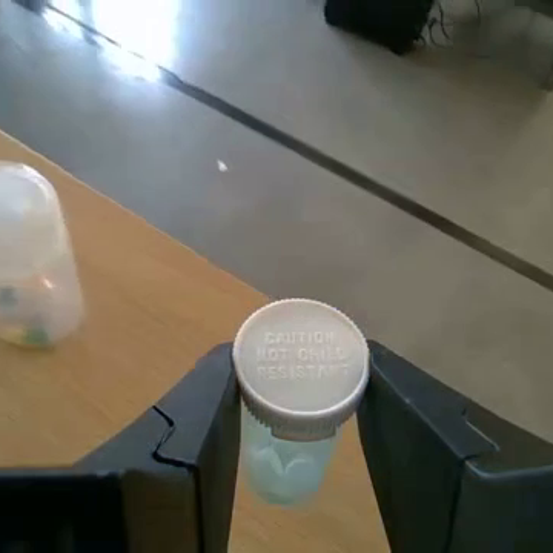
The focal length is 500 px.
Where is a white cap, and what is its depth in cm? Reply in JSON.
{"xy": [300, 344], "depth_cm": 9.7}
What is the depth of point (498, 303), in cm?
151.3
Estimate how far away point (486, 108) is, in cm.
217.6
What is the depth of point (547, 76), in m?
2.429
